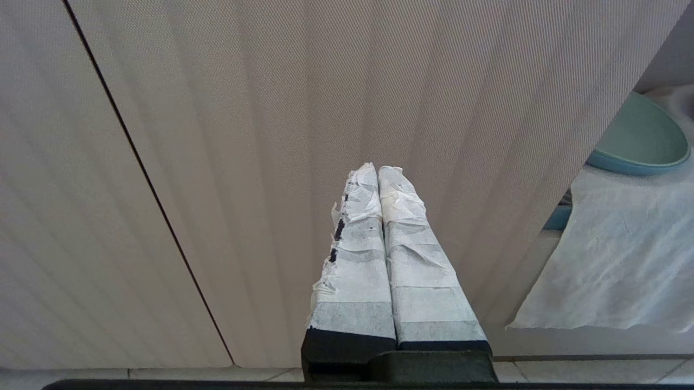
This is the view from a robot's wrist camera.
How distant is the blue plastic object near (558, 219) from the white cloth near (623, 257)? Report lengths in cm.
Somewhere around 13.0 cm.
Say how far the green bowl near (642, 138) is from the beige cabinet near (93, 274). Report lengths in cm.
The distance is about 75.5 cm.
